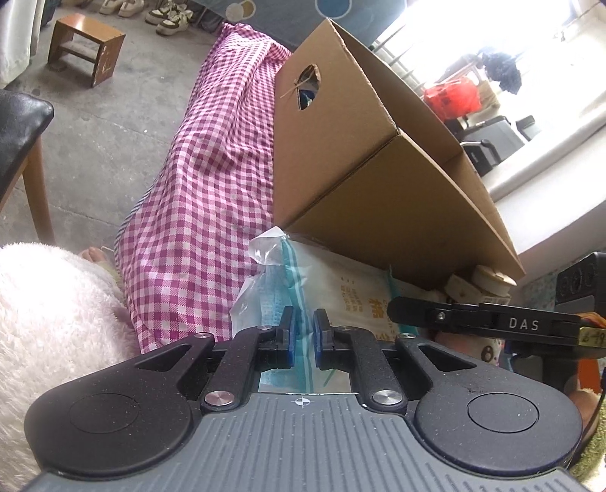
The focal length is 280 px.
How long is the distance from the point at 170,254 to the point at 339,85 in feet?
0.521

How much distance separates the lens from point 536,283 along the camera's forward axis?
111.2 cm

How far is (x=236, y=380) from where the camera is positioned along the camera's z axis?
67mm

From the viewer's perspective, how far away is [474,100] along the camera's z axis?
1.137 metres

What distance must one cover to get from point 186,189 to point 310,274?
8.8 centimetres

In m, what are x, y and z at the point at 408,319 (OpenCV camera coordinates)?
(0.066, 0.044, 0.169)

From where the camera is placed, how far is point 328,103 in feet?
0.602

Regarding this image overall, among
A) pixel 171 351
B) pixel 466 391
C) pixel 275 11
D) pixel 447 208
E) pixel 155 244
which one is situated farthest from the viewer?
pixel 275 11

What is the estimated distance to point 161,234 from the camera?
0.143 m

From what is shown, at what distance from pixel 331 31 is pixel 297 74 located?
0.061 m

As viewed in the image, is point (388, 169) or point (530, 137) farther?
point (530, 137)

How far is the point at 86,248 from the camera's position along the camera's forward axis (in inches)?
18.28

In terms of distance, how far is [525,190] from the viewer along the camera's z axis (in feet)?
2.932

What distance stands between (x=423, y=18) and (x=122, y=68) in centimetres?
159.0

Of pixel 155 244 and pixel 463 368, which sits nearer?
pixel 463 368

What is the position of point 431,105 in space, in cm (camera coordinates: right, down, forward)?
(64.7, -73.5, 122.1)

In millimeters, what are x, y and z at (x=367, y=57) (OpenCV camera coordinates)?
(82, -249, 303)

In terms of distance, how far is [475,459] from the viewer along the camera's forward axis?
0.035m

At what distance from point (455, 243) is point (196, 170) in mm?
205

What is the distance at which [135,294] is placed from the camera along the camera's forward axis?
5.16 inches

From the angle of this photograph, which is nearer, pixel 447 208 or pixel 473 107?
pixel 447 208

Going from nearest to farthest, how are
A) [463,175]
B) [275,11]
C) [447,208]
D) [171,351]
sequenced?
[171,351]
[447,208]
[463,175]
[275,11]

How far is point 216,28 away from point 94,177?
1.237 m
